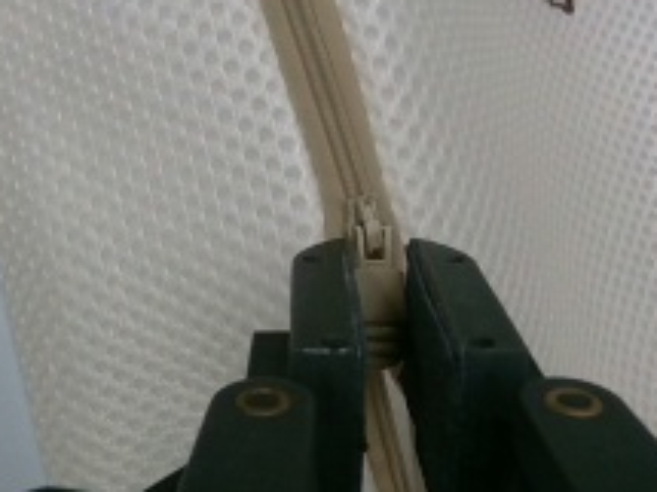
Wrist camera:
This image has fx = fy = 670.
Point x=600, y=414 lies at roughly 6.7 centimeters from the camera.
The camera depth at point x=151, y=386 is 11.2 centimeters.
Point x=120, y=288 appears at a camera distance of 11.0 centimeters.
The range from the camera to point x=74, y=462 is 12.7 centimeters.
Point x=90, y=105 is at a depth of 11.2 centimeters.
From the lens, point x=227, y=444 is about 6.2 centimeters away.
Seen from the camera, point x=29, y=117 lies at a depth of 13.6 centimeters.
